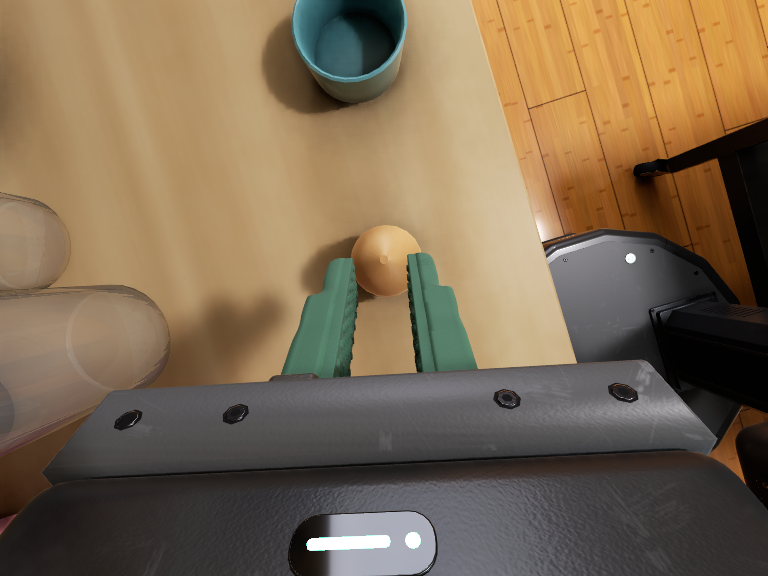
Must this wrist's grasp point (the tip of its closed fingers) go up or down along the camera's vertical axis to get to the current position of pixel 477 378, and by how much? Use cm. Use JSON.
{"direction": "down", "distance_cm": 2.3}

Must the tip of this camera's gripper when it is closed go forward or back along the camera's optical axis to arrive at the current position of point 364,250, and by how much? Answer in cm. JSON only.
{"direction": "forward", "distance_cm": 5.4}

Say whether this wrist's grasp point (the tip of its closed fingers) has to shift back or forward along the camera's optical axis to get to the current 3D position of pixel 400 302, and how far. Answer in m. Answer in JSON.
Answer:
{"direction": "forward", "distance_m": 0.117}

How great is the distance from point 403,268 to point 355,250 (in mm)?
33

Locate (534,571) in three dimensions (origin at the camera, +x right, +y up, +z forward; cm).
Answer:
(1.8, -3.4, 4.5)

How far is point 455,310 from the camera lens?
0.119 m

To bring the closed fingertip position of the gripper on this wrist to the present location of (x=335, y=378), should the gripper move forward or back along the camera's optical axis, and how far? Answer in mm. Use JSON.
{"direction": "back", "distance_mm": 86}

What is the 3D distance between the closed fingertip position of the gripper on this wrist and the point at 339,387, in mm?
92

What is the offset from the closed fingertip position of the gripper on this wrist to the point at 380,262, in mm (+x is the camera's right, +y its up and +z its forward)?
(-1, 9, 48)

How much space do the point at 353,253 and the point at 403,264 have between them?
0.113 feet

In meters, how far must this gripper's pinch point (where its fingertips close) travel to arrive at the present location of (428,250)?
0.121

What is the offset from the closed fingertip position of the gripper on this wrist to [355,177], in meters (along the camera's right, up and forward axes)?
(-0.020, 0.075, 0.113)

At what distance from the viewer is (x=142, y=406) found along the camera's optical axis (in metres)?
0.075

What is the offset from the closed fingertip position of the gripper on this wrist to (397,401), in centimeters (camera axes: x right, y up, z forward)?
(0.3, -2.6, -9.3)

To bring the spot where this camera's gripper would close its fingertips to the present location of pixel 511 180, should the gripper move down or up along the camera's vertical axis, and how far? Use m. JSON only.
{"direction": "up", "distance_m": 0.072}

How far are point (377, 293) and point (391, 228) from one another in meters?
0.041

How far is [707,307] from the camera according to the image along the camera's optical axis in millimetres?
708

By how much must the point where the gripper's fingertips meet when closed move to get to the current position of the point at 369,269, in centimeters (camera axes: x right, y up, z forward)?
(-0.7, 0.5, 5.3)

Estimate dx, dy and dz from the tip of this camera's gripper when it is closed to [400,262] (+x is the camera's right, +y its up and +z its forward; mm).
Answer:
(10, 9, 51)

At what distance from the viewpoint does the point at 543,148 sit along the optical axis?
100.8cm
